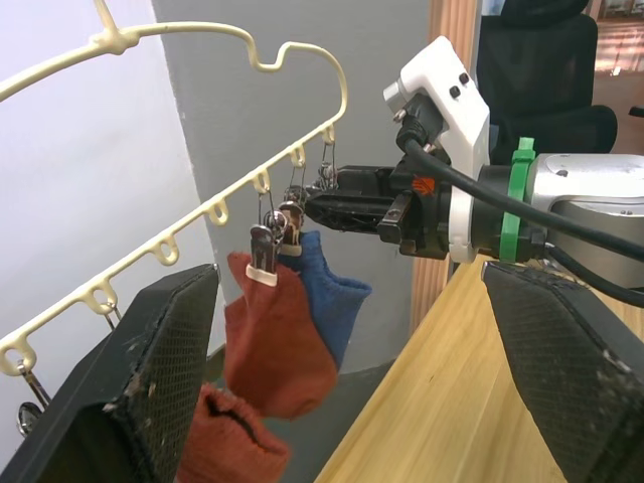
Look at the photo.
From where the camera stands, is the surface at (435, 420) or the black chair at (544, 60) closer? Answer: surface at (435, 420)
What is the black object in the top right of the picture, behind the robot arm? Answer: An office chair
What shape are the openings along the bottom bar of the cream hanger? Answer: They are small rounded loops, like rings.
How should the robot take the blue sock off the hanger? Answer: Open its clip before pulling
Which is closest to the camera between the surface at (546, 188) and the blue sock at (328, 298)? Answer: surface at (546, 188)
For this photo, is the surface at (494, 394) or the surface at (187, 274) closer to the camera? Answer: surface at (187, 274)
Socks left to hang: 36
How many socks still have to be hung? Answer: 36 socks
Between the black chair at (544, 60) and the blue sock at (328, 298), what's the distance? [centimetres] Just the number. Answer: 98.1
